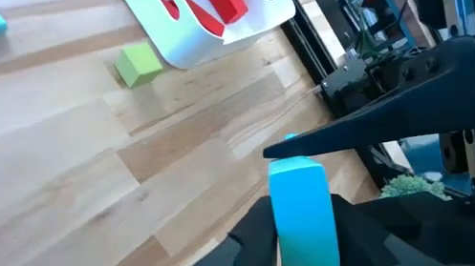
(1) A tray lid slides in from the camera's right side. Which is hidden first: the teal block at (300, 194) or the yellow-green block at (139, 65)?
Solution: The teal block.
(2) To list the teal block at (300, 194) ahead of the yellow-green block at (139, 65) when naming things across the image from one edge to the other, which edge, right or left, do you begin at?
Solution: Right.
